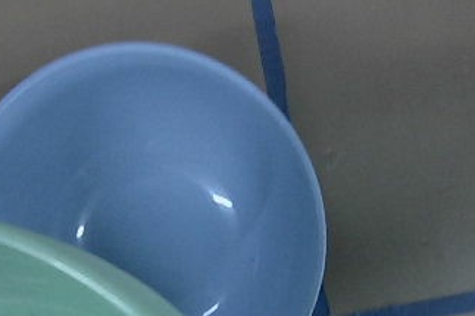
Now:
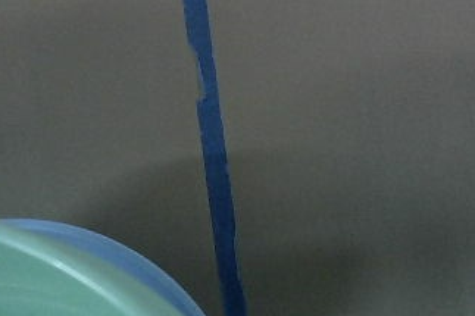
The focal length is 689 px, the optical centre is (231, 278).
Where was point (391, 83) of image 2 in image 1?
out of view
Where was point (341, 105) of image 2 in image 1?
out of view
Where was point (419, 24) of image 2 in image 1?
out of view
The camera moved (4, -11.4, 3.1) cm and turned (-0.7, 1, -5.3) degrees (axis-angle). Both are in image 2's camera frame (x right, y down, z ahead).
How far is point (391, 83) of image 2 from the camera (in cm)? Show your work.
Same point in image 1: out of view, so can't triangulate
Depth by eye ≈ 27.4 cm
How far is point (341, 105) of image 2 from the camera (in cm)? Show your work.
Same point in image 1: out of view, so can't triangulate
Depth by eye ≈ 27.6 cm
